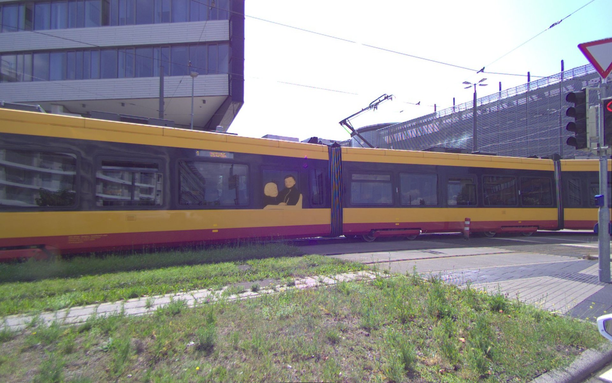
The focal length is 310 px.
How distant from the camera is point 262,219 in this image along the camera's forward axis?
30.9 ft

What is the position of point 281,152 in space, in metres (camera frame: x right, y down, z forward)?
(-0.84, -1.25, 9.87)

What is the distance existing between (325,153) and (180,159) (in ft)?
15.4

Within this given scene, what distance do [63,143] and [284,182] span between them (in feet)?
22.9

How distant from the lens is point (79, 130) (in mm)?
7232

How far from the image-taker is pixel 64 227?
6.99 meters

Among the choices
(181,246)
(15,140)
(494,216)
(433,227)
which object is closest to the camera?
(15,140)

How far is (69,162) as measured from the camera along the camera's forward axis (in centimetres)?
903

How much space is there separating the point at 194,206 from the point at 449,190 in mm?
9371

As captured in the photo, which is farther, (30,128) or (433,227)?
(433,227)

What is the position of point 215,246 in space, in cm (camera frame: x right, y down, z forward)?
(-252, 139, 856)

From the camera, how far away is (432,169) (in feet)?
39.8

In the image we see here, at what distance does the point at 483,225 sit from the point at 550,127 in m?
56.6

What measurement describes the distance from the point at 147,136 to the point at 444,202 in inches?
411

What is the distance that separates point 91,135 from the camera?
7334 mm

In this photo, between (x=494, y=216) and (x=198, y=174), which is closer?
(x=198, y=174)

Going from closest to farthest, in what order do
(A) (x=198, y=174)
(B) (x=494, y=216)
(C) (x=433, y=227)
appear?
(A) (x=198, y=174), (C) (x=433, y=227), (B) (x=494, y=216)

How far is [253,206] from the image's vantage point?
9.26 meters

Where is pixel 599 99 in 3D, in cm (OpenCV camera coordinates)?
(518, -161, 559)

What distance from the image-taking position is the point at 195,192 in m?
8.67

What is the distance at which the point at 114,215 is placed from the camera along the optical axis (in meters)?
7.47

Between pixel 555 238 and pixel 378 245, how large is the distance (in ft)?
24.0

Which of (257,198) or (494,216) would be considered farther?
(494,216)
